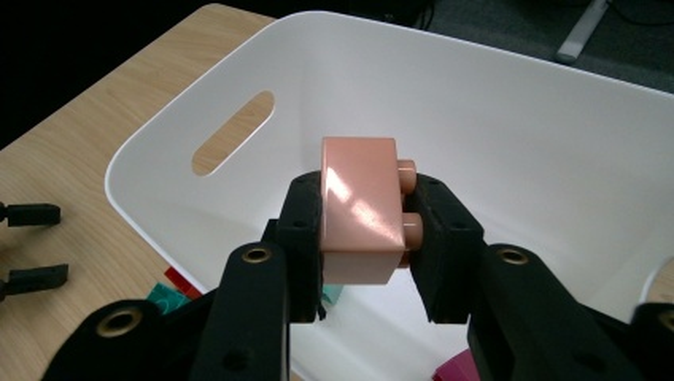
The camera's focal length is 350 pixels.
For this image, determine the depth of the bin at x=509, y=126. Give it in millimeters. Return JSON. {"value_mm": 211}
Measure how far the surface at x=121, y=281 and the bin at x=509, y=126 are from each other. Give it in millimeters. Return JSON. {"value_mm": 341}
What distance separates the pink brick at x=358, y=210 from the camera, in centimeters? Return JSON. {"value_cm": 9.0}
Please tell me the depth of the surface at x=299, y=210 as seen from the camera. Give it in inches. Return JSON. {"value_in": 3.2}
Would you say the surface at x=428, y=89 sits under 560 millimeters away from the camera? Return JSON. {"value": true}
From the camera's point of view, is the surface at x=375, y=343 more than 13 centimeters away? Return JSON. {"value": true}
